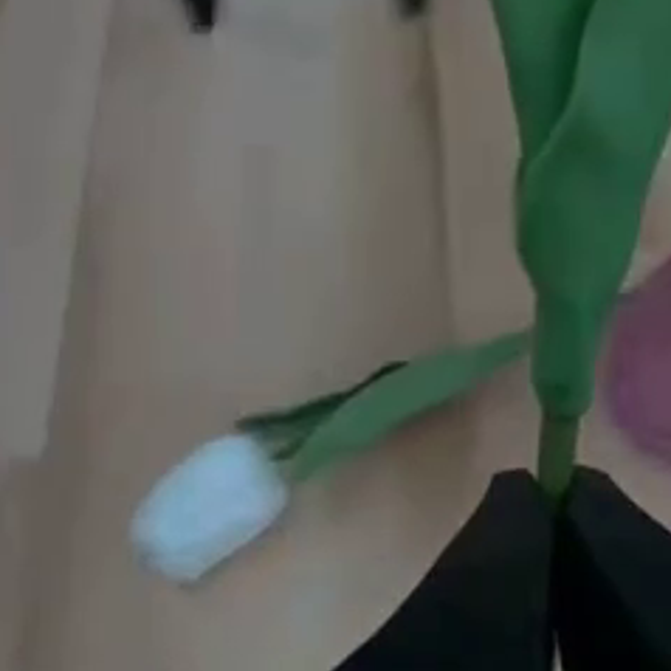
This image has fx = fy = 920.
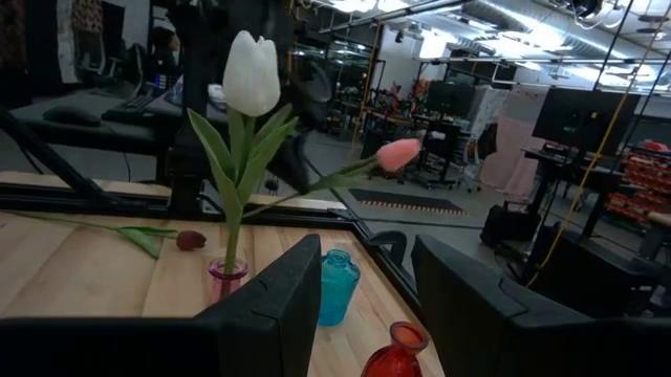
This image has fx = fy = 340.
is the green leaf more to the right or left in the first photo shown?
right
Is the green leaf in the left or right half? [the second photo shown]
left
